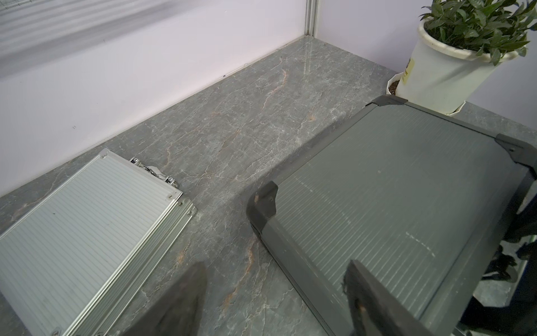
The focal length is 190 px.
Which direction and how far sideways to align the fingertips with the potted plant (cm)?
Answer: That's 31.4 cm right.
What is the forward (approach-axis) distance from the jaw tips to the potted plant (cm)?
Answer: 28.5 cm forward.
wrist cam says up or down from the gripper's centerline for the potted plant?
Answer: Shift up, then it points at the potted plant.
